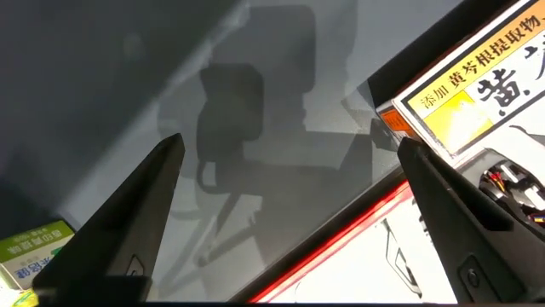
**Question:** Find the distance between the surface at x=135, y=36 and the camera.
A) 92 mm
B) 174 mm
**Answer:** B)

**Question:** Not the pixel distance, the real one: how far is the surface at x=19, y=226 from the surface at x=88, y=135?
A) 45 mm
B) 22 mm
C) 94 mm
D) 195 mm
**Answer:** C)

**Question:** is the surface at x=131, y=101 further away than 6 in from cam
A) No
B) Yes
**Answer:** B)

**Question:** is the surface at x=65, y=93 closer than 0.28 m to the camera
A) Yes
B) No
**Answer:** A)

